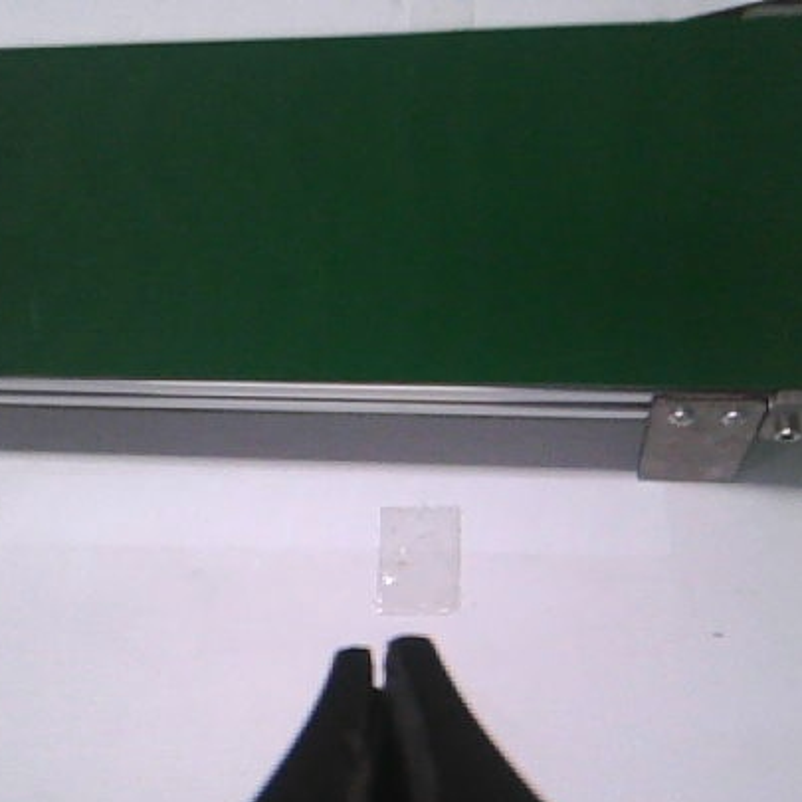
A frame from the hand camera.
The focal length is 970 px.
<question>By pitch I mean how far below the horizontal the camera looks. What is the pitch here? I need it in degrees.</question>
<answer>63°</answer>
